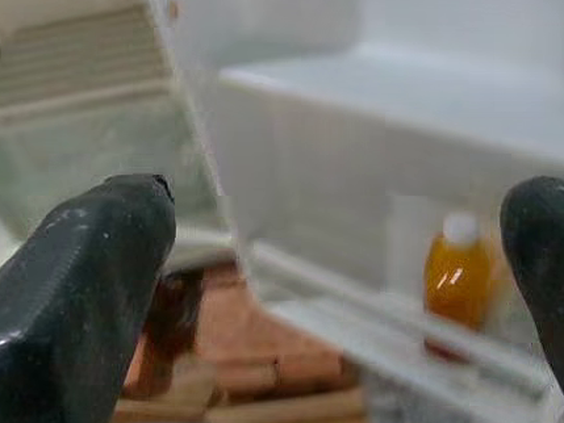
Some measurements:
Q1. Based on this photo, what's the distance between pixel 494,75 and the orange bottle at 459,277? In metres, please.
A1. Around 0.185 m.

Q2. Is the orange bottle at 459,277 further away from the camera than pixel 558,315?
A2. Yes

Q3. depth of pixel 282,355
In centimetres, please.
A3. Roughly 77.0 cm from the viewpoint.

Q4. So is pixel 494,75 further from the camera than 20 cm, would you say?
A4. Yes

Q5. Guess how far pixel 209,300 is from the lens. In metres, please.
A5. 0.799 m from the camera.

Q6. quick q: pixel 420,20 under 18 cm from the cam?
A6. No

